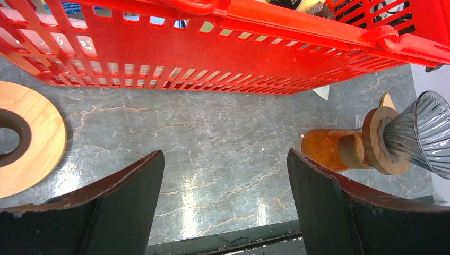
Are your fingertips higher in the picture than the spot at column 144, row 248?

yes

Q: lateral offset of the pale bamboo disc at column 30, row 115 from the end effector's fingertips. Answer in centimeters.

20.9 centimeters to the left

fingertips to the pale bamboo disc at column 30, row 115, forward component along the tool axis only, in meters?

~0.084 meters

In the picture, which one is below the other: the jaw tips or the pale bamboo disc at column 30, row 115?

the jaw tips

